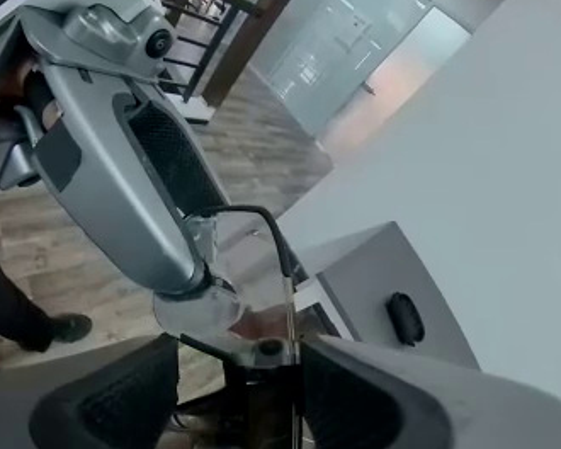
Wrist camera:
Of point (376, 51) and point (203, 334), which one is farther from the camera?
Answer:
point (376, 51)
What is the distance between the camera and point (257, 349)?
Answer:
98 mm
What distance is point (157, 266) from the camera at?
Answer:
86 mm
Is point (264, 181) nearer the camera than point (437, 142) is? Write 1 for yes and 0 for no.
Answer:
0
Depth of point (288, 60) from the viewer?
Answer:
3424 mm
